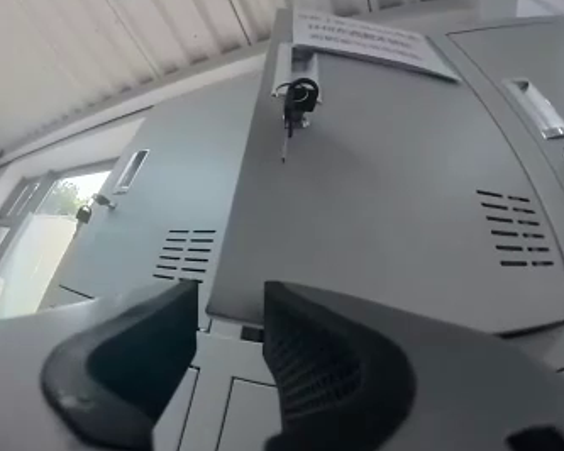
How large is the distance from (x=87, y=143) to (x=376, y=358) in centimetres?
243.8

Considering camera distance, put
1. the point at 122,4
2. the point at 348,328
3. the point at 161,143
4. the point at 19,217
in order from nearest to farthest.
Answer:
the point at 348,328
the point at 161,143
the point at 122,4
the point at 19,217

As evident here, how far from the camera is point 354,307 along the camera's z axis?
85 mm

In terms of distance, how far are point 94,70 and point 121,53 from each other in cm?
33.9

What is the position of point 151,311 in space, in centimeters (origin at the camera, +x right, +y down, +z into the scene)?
(-3.9, 2.9, 7.5)

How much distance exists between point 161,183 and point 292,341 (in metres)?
0.323

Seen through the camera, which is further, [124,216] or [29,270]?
[29,270]

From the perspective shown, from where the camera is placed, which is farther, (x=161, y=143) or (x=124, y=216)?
(x=161, y=143)

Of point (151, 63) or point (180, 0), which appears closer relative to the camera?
point (180, 0)

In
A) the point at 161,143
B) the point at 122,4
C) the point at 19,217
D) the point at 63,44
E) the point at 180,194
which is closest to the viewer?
the point at 180,194

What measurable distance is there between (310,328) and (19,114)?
3520mm

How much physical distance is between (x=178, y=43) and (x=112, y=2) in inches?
20.25

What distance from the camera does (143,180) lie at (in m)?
0.361

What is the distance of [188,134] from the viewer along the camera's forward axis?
0.388 metres

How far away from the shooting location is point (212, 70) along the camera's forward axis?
49.46 inches

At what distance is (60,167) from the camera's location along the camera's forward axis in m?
2.050

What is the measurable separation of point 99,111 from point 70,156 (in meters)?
0.739

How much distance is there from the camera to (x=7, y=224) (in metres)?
1.964

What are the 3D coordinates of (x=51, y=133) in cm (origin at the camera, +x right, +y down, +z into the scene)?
(-222.1, -79.7, 175.3)

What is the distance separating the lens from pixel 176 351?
0.302ft

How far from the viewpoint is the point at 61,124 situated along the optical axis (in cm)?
174.2

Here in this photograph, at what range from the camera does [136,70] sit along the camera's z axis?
1.404 metres

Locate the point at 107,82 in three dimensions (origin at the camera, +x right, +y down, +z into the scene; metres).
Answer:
(-1.339, -1.070, 1.474)
